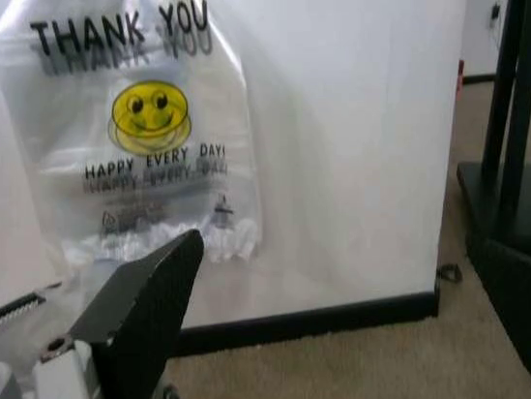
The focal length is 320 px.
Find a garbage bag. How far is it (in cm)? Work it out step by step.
Location: (130, 135)
Opposite edges: (13, 134), (248, 125)
Size in pixels = sqrt((248 - 13)^2 + (134 - 125)^2) = 235 px
True size ≈ 31.4 cm
Depth = focal length * true size / size in pixels = 320 * 31.4 / 235 = 42.8 cm
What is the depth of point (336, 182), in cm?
56.0
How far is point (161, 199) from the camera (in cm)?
49.7
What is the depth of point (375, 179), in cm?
56.5
